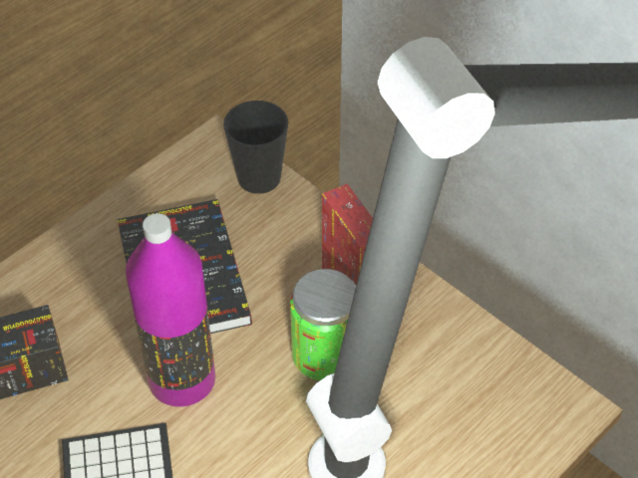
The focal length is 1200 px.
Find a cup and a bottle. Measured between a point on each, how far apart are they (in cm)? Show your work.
Cup: at (256, 128), depth ≈ 175.5 cm
Bottle: at (170, 315), depth ≈ 137.8 cm
Difference across the image ≈ 26.1 cm
Depth difference = 175.5 - 137.8 = 37.7 cm
Distance = √(difference across the image² + depth difference²) = √(26.1² + 37.7²) = 45.9 cm
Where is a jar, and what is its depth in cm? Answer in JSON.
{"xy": [319, 321], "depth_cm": 145.3}
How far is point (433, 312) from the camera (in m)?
1.625
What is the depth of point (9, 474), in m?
1.470
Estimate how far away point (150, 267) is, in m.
1.339
